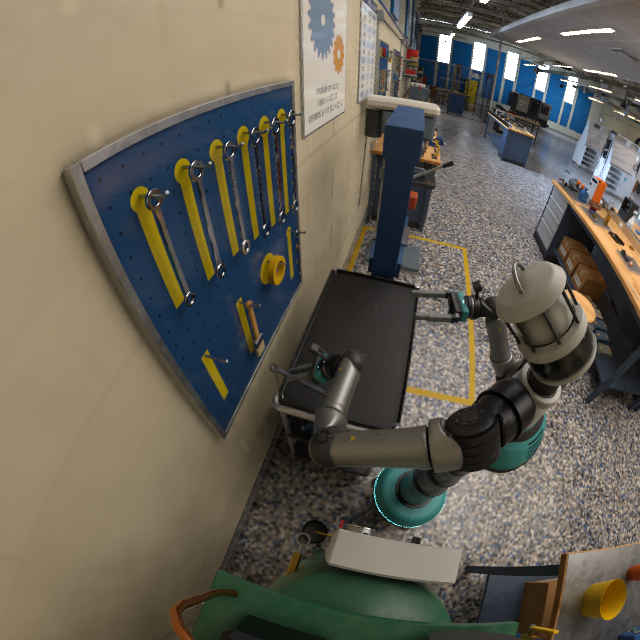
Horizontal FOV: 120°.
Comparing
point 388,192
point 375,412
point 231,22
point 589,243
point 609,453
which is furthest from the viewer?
point 589,243

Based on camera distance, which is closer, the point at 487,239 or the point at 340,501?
the point at 340,501

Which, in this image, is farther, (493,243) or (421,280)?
(493,243)

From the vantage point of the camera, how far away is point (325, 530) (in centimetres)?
142.0

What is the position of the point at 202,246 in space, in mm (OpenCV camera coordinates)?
(-269, -169, 652)

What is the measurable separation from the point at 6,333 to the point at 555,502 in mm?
2599

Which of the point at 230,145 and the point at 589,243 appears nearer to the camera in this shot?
the point at 230,145

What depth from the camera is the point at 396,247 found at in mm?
1360

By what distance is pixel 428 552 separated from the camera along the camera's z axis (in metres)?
0.509

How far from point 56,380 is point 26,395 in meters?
0.062

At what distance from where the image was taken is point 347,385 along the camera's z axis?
0.724 m

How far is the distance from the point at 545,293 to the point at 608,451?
8.473 feet

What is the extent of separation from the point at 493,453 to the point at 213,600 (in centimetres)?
60.2

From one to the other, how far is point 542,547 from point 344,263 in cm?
278.4

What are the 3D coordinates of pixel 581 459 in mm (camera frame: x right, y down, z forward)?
(1967, 1049, 1528)

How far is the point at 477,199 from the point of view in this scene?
412.1 centimetres

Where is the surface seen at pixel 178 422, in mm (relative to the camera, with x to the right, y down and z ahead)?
(-378, 274, 725)

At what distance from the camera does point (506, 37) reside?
5155 millimetres

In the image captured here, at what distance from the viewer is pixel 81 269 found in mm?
368

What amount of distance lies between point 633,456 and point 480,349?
1.857m

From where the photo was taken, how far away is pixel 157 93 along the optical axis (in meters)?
0.385

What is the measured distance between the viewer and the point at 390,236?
1328 millimetres

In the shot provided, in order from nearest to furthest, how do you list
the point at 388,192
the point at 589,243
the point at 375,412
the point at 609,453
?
the point at 375,412, the point at 388,192, the point at 609,453, the point at 589,243
